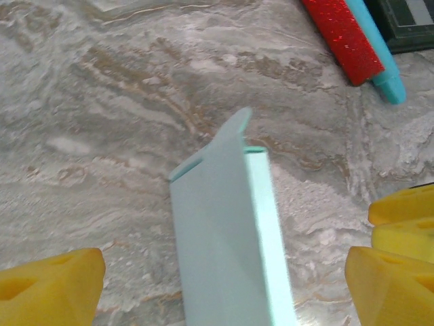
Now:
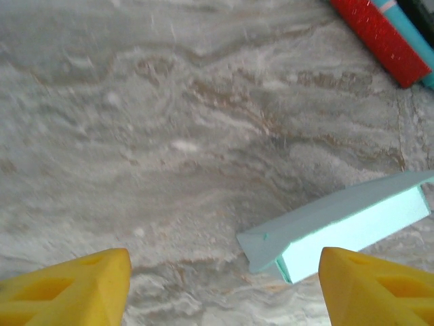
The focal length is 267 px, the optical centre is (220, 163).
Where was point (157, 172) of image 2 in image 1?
[21, 184]
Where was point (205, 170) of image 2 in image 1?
[100, 181]
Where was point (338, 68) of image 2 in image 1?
[285, 53]
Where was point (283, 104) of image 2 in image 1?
[216, 94]
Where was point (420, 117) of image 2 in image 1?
[367, 120]
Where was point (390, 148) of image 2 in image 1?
[336, 155]
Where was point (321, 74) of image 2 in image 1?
[265, 58]
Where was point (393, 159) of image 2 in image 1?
[338, 168]
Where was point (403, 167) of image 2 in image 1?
[347, 178]
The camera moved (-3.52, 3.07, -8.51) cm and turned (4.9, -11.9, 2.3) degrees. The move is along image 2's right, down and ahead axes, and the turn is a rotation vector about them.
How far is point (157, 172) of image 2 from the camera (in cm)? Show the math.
In image 1: (21, 184)
Lens distortion: small
With the camera's turn undone = (21, 184) rotated by (-4.9, 11.9, -2.3) degrees = (96, 210)
Disparity in x = 96 - 157 = -61 px
Pixels from centre = 96 - 220 = -124 px
Depth = (focal length * move right - pixels from centre * move ahead) / disparity = (267 * (-3.52) - (-124) * (-8.51)) / (-61) = (-939.84 - 1055.24) / (-61) = -1995.08 / (-61) = 32.7 cm
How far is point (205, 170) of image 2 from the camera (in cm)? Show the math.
In image 1: (100, 181)
Lens distortion: small
With the camera's turn undone = (100, 181) rotated by (-4.9, 11.9, -2.3) degrees = (162, 206)
Disparity in x = 162 - 205 = -43 px
Pixels from centre = 162 - 220 = -58 px
Depth = (focal length * move right - pixels from centre * move ahead) / disparity = (267 * (-3.52) - (-58) * (-8.51)) / (-43) = (-939.84 - 493.58) / (-43) = -1433.42 / (-43) = 33.3 cm
